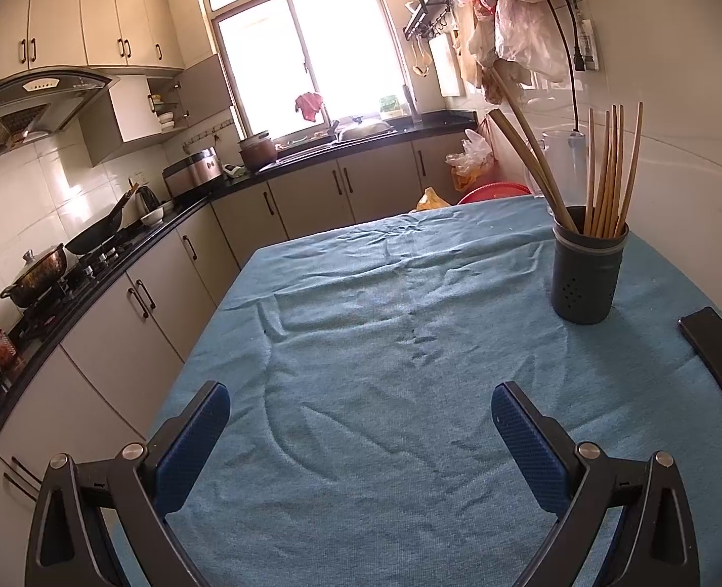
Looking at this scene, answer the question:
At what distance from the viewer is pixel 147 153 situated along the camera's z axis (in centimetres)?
161.1

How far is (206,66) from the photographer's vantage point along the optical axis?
1.490 meters

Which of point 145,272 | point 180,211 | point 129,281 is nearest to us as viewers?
point 129,281

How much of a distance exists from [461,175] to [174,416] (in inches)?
50.81

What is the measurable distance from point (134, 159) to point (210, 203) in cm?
76.2

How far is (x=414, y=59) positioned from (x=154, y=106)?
65.13 inches

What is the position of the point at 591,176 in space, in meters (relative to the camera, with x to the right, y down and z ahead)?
(0.249, -0.127, 0.251)

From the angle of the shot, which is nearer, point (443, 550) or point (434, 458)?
point (443, 550)

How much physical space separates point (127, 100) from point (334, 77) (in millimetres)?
1296

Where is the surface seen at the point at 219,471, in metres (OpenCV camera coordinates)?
(-0.126, 0.159, 0.224)

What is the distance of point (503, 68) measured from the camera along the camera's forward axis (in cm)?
73.9

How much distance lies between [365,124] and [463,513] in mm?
1688

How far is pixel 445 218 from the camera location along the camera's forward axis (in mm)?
553

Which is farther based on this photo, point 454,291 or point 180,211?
point 180,211

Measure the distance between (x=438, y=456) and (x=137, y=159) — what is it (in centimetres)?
225.6

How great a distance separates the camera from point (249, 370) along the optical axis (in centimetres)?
33.5

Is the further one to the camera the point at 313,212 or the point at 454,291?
the point at 313,212

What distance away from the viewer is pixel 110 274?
0.801 m

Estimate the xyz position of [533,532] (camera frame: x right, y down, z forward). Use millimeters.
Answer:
(110, 152, 131)

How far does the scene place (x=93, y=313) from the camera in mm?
700

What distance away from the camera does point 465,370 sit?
0.266 metres

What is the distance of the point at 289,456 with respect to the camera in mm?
231

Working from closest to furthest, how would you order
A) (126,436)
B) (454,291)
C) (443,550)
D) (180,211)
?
(443,550)
(454,291)
(126,436)
(180,211)
